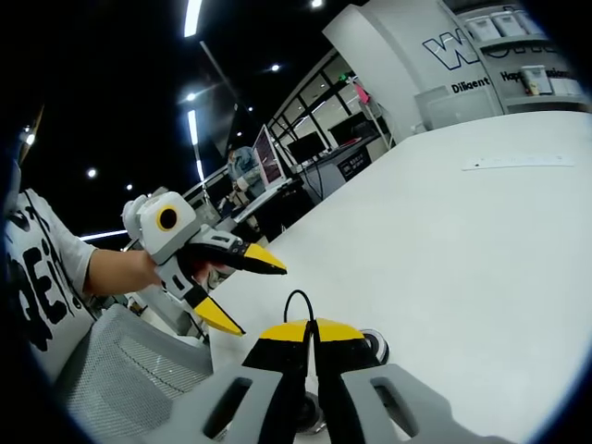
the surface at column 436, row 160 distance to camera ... 42 cm
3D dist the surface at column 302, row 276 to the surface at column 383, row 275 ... 15 cm
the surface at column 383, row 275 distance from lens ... 22 cm
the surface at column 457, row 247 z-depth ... 18 cm
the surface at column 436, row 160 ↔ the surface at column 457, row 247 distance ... 36 cm
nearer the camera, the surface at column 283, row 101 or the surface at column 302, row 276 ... the surface at column 302, row 276
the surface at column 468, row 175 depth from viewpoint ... 27 cm
